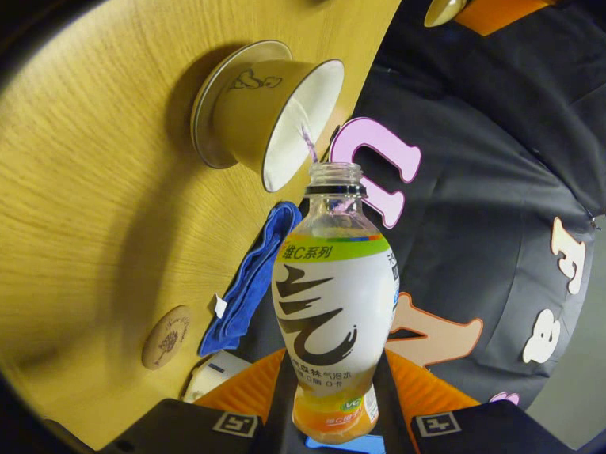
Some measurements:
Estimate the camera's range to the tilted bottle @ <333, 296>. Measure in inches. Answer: 3.3
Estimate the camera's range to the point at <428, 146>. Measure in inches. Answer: 24.3
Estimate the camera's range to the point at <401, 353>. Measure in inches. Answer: 21.4
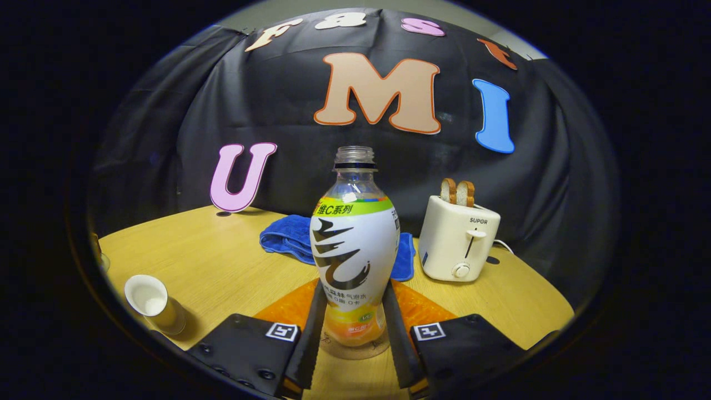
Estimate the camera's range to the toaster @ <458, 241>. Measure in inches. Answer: 9.8
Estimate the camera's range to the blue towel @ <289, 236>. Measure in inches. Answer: 13.3
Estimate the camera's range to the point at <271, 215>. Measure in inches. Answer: 21.9
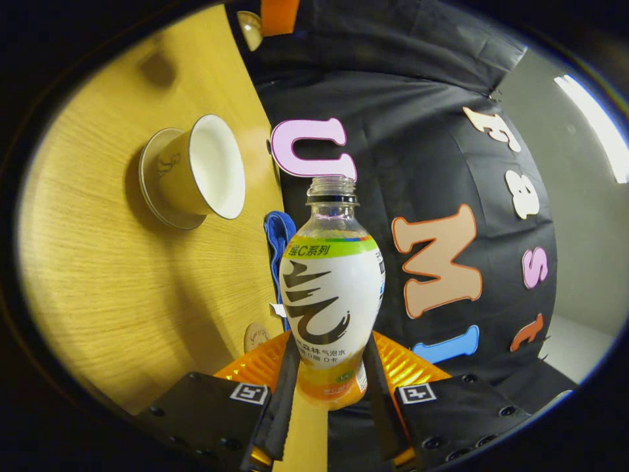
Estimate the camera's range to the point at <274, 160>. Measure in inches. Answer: 25.4
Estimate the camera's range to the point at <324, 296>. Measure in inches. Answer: 3.5
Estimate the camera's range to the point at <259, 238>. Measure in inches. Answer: 15.0
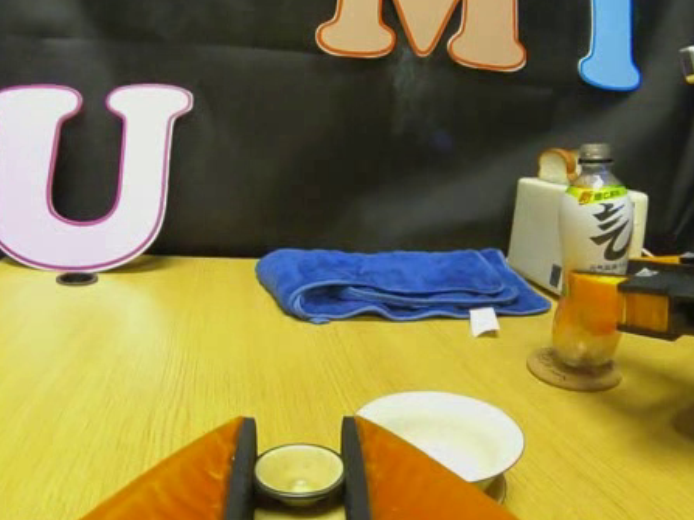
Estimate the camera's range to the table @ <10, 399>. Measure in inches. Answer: 11.0
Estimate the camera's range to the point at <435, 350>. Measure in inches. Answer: 17.7
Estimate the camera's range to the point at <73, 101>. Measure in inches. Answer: 22.6
